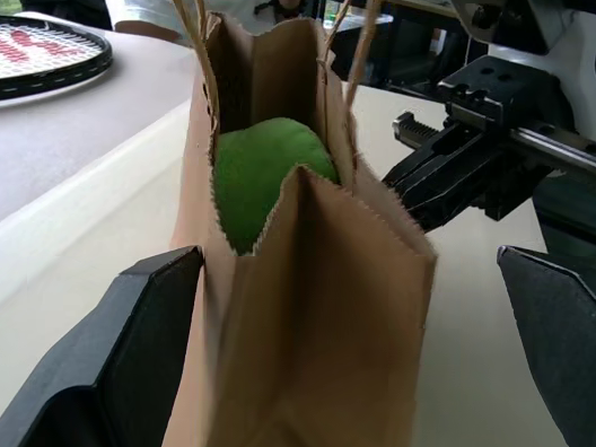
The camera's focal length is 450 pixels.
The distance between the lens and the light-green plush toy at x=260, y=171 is 11.3 centimetres.
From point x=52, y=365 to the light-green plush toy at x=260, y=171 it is 6.6 centimetres.
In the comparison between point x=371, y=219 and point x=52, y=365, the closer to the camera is point x=52, y=365.
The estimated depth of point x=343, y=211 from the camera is 8.7 centimetres.
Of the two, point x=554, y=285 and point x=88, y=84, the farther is point x=88, y=84.
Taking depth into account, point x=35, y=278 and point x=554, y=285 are 25.7 centimetres apart.
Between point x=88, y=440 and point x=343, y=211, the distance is 5.7 centimetres.
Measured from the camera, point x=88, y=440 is 6.1 centimetres away.
